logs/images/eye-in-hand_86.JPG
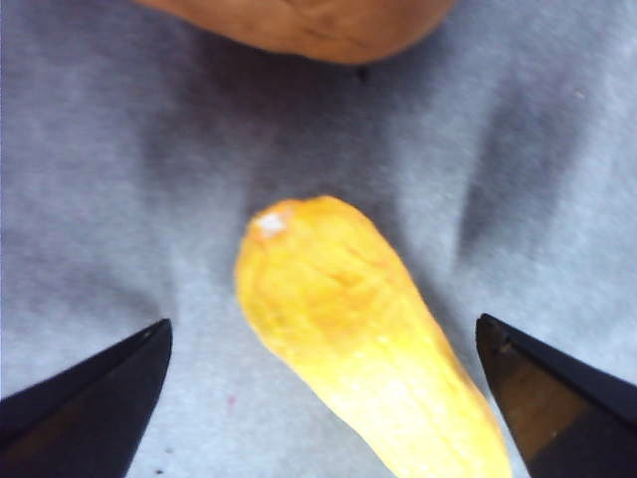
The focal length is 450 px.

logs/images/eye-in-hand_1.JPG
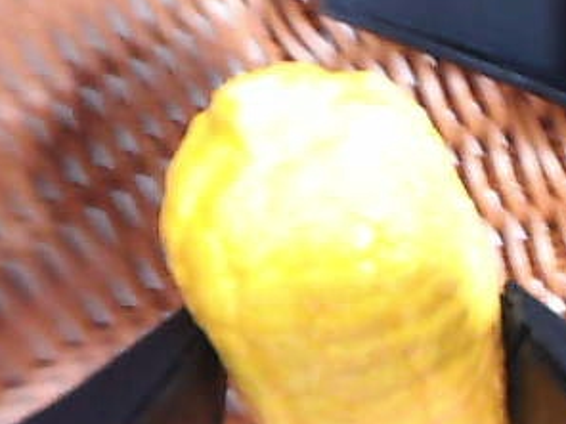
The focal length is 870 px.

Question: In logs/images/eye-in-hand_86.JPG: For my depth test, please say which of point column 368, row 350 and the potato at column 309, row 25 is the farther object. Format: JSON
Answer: {"value": "point column 368, row 350"}

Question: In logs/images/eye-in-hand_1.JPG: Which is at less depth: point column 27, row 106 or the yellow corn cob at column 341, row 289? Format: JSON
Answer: {"value": "yellow corn cob at column 341, row 289"}

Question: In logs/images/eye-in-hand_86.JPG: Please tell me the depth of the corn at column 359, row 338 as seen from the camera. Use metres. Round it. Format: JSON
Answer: {"value_m": 0.10}

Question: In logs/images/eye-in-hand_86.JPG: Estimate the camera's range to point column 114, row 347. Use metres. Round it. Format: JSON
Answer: {"value_m": 0.11}

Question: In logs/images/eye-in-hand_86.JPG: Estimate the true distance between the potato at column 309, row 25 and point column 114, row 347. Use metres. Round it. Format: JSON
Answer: {"value_m": 0.08}

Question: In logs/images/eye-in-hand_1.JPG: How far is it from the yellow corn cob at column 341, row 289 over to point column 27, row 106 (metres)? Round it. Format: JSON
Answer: {"value_m": 0.09}

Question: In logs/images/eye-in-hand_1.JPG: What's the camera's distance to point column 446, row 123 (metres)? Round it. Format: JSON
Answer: {"value_m": 0.21}

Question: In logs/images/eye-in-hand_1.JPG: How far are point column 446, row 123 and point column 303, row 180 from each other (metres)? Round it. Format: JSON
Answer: {"value_m": 0.09}

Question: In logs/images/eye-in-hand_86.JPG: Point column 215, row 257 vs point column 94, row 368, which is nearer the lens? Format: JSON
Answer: {"value": "point column 94, row 368"}

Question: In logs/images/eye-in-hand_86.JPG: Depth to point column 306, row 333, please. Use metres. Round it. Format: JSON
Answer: {"value_m": 0.10}

